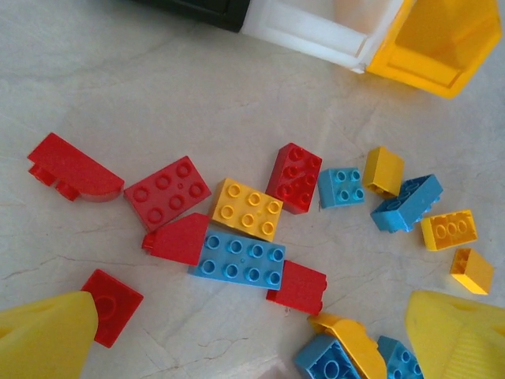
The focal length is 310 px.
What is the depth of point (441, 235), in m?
0.290
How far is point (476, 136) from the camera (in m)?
0.375
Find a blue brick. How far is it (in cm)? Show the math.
Position in the image: (238, 257)
Endpoints: (233, 283), (244, 237)
Apparent size = √((244 - 233)² + (283 - 237)²) = 47 px
Physical size ≈ 3.2 cm
Distance from the camera = focal length × physical size / apparent size = 310 × 3.2 / 47 = 21.1 cm
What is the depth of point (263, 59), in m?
0.273
